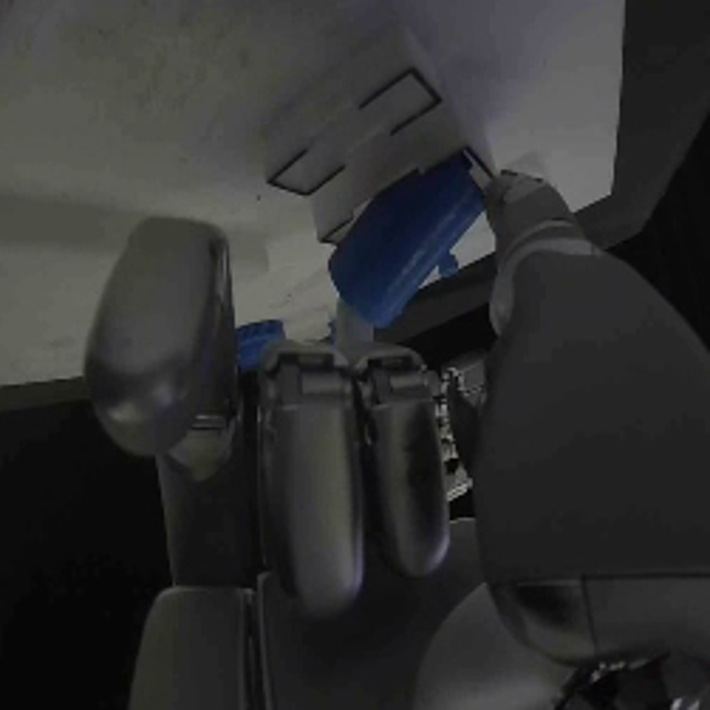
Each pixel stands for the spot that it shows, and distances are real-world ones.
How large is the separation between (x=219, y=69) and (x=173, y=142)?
28mm

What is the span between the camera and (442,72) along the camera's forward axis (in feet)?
0.346

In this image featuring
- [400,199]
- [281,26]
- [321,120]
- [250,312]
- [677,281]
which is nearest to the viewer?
[281,26]

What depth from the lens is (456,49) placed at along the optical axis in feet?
0.318

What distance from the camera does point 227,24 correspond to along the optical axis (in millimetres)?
74

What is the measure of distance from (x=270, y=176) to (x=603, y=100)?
0.153 m

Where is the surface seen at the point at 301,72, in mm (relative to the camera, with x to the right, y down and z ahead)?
(-18, -62, 95)

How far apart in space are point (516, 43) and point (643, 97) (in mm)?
106

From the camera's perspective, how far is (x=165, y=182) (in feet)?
0.389

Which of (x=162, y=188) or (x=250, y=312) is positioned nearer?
(x=162, y=188)

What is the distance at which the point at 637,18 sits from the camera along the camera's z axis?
3.45 inches

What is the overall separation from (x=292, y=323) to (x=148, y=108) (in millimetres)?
267

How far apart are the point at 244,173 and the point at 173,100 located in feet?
0.138

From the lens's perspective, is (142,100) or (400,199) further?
(400,199)

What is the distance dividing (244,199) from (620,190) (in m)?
0.325

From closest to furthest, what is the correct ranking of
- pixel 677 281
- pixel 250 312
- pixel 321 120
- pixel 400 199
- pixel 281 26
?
pixel 281 26, pixel 321 120, pixel 400 199, pixel 250 312, pixel 677 281

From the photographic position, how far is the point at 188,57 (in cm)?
7.9

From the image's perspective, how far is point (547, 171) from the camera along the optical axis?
19.1cm

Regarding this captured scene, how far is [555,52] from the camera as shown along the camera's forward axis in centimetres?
10.3

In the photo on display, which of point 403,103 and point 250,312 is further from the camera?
point 250,312

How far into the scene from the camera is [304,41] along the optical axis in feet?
0.278

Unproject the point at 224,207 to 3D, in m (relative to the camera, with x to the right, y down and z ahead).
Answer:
(-0.053, -0.045, 0.145)

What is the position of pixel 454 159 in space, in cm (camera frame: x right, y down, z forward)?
(3.2, -5.3, 11.7)
